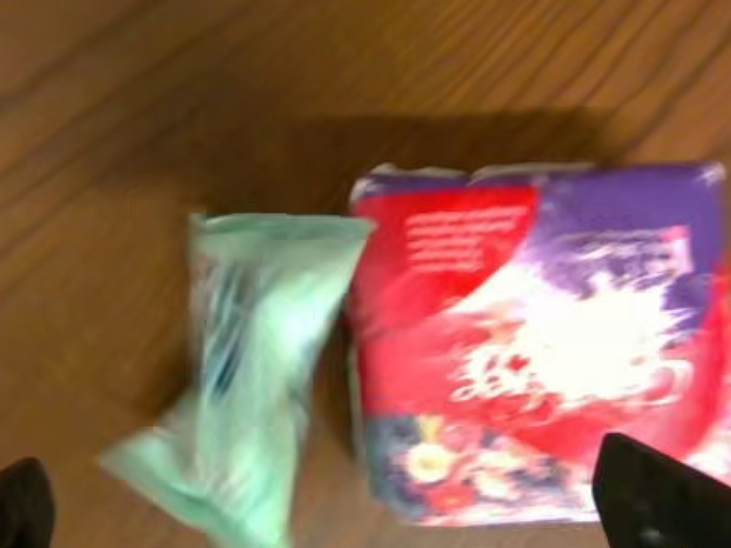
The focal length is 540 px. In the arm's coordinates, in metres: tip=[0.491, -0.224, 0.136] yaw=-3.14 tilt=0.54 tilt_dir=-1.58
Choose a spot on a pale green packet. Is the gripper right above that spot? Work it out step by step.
Pale green packet: pixel (248, 375)
Where the gripper would land: (305, 413)
Gap right in the image ≈ -0.019 m
Gap up in the image ≈ 0.018 m
Image right, in the arm's axes = (cos(yaw), sin(yaw)) = (cos(-3.14), sin(-3.14)) = (-1.000, -0.002)
Image up, in the arm's axes = (-sin(yaw), cos(yaw)) = (0.002, -1.000)
Move = gap right × image right + gap up × image up = -0.019 × (-1.000, -0.002) + 0.018 × (0.002, -1.000) = (0.019, -0.018) m
Goal = tip + move = (0.491, -0.224) + (0.019, -0.018) = (0.510, -0.242) m
Length of the move = √(0.019² + (-0.018)²) = 0.026 m
Lined up (within 0.02 m)? 0.026 ≥ 0.02, so no
